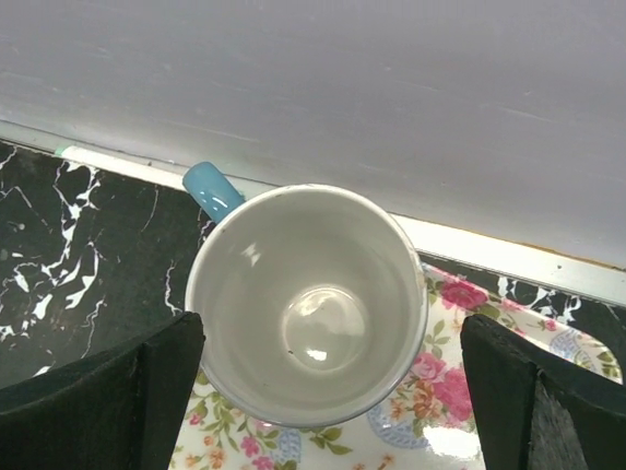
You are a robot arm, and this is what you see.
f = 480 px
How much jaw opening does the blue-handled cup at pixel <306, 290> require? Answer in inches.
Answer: 3 in
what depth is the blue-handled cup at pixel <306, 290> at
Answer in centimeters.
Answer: 19 cm
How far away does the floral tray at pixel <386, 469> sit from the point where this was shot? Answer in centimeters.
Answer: 24 cm
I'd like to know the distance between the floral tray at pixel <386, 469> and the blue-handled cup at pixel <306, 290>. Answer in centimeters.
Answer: 11 cm
